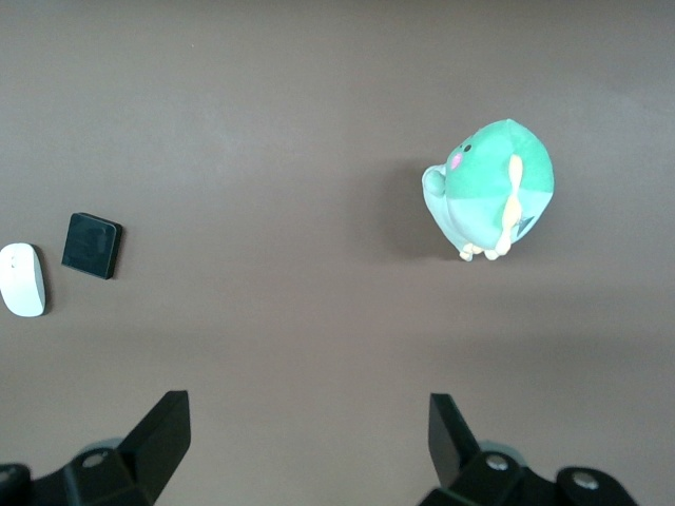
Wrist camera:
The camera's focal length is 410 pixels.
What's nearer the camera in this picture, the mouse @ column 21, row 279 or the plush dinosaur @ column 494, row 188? the plush dinosaur
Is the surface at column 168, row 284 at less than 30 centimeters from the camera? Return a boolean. false
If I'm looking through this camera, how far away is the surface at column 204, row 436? about 63.5 centimeters
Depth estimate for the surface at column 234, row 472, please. about 63.9 centimeters
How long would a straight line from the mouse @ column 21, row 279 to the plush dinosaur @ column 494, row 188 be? about 66.5 centimeters
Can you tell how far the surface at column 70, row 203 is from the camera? about 60.4 centimeters
